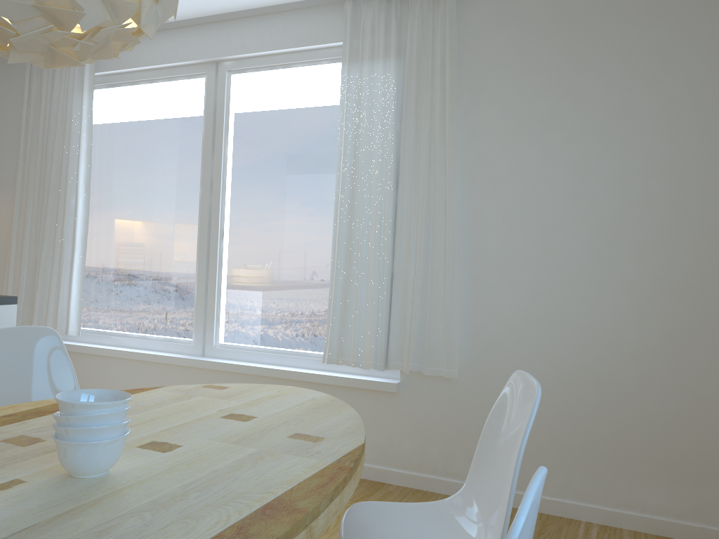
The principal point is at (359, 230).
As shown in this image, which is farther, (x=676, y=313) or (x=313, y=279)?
(x=313, y=279)

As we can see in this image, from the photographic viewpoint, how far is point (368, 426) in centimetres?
342

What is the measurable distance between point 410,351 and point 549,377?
0.69 m

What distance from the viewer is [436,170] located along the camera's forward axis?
328 centimetres

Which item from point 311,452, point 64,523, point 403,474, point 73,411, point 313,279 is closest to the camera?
point 64,523

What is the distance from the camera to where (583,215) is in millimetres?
3026

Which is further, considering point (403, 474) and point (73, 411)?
point (403, 474)

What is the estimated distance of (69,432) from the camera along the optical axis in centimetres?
124

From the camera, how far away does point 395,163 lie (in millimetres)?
3360

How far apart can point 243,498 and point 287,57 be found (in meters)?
3.11

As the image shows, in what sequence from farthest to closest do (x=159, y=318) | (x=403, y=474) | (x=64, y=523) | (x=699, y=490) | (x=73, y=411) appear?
(x=159, y=318), (x=403, y=474), (x=699, y=490), (x=73, y=411), (x=64, y=523)

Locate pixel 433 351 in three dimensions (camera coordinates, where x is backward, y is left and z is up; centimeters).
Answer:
(-320, -38, -62)

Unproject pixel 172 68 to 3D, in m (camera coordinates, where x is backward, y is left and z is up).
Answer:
(-4.22, 1.27, 1.10)

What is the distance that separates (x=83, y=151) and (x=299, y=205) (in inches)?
67.7

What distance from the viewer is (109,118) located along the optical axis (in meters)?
4.48

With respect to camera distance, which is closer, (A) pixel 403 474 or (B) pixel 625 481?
(B) pixel 625 481

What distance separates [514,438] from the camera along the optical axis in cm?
166

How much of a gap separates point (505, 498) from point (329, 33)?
112 inches

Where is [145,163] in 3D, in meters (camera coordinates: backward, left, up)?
(-4.31, 1.48, 0.47)

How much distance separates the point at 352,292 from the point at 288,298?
56cm

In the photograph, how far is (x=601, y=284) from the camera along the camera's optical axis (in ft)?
9.75

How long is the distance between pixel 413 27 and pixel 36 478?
9.31ft

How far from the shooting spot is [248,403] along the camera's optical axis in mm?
1964
